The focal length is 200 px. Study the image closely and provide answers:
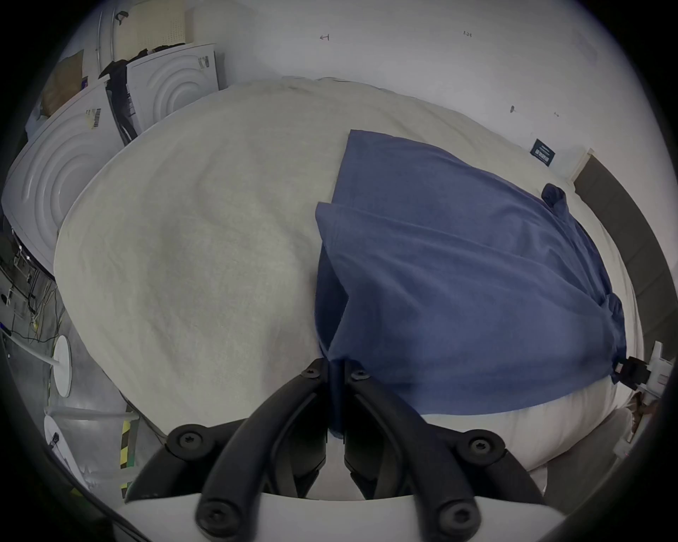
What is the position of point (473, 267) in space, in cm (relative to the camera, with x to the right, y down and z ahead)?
(13.5, -0.5, 17.4)

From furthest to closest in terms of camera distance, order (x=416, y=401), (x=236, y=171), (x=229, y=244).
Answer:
(x=236, y=171) → (x=229, y=244) → (x=416, y=401)

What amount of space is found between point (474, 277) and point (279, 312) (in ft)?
0.585

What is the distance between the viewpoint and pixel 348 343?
0.132m

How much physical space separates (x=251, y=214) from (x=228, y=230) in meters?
0.025

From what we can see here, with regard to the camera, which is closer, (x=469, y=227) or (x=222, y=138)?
(x=469, y=227)

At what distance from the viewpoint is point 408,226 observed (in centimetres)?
19.0

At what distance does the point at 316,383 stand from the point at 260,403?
40mm

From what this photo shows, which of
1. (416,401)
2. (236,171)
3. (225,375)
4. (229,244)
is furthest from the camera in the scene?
(236,171)

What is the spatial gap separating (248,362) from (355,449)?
8.0 centimetres

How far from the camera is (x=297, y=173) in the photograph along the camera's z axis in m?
0.195

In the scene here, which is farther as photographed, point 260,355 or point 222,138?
point 222,138

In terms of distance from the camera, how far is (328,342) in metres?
0.125

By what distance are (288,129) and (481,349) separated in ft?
1.229

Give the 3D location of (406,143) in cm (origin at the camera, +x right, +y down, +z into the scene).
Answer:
(11.1, -21.1, 27.5)

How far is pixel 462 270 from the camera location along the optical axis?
17.2cm

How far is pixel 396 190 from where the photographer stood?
0.716ft

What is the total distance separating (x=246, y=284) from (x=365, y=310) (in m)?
0.087

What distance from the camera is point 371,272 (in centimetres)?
16.0

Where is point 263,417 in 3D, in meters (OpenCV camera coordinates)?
(-0.029, 0.056, 0.061)

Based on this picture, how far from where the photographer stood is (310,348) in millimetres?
115

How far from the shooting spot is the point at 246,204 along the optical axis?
0.167 metres

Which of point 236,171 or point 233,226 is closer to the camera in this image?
point 233,226
